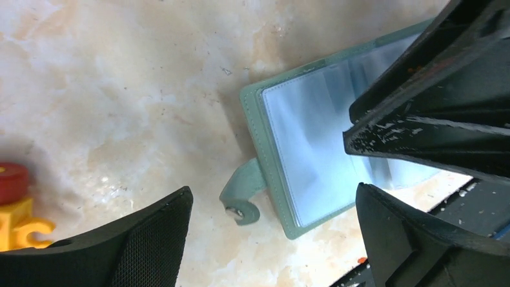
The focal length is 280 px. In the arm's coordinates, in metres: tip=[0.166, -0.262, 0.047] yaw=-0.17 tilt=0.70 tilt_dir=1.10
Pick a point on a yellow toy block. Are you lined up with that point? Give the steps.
Yellow toy block: at (19, 224)
Going straight down, the gripper lands at: (270, 180)
Error right in the picture ≈ -0.129 m
Error up in the picture ≈ -0.013 m
Picture right, in the arm's axes = (cos(yaw), sin(yaw)) = (cos(-0.17), sin(-0.17)) = (0.986, -0.169)
Picture up, in the arm's axes = (-sin(yaw), cos(yaw)) = (0.169, 0.986)
Move = error right · picture right + error up · picture up = -0.129 · (0.986, -0.169) + (-0.013) · (0.169, 0.986) = (-0.129, 0.009) m
New position = tip + move = (0.166, -0.262) + (-0.129, 0.009) = (0.037, -0.253) m
Length of the move = √((-0.129)² + 0.009²) = 0.129 m
Lined up (within 0.02 m)? 0.129 ≥ 0.02, so no
